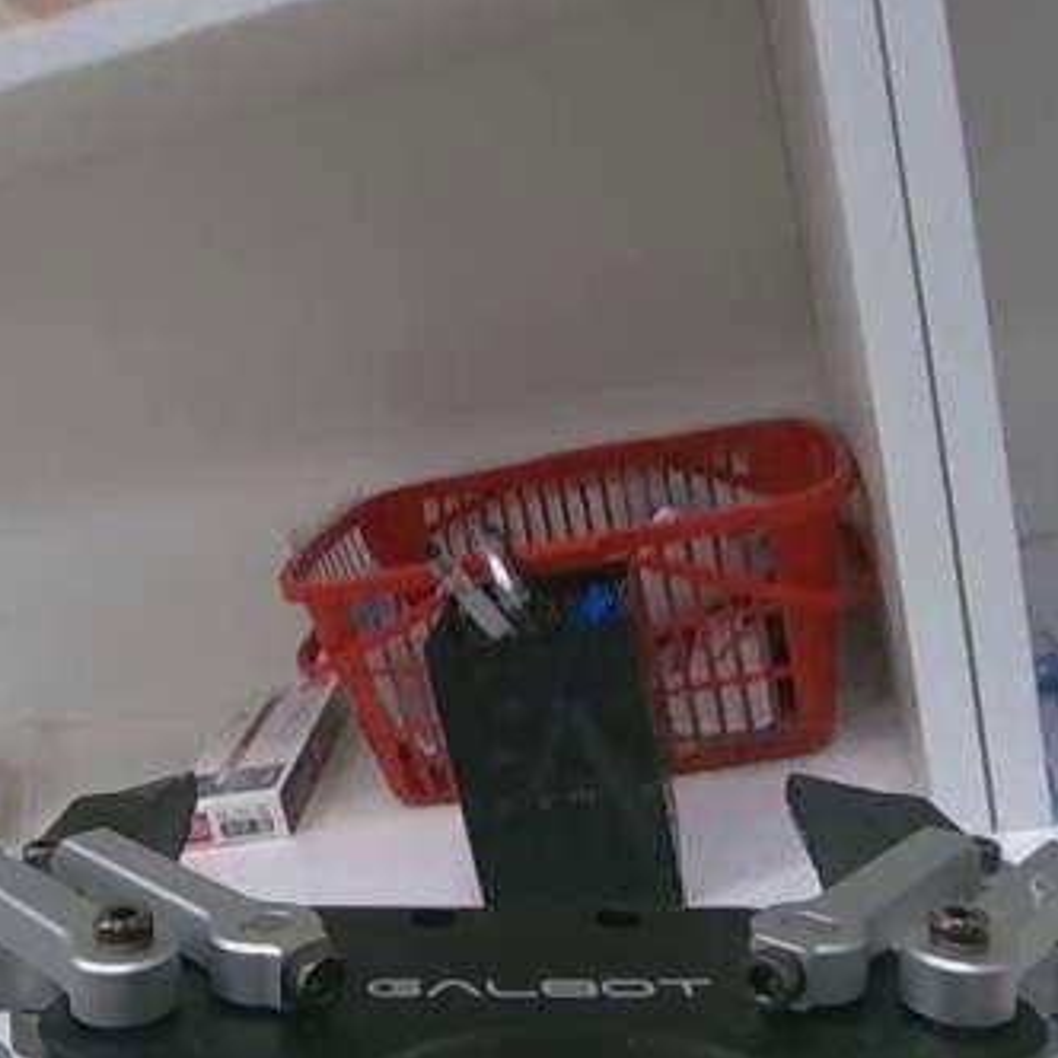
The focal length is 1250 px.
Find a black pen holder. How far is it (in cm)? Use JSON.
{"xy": [549, 712], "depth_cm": 41.5}
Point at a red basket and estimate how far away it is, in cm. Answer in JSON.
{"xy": [658, 572], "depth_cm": 47.7}
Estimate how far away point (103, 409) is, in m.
0.717
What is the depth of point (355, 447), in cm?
69.1
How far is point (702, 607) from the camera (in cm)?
48.9
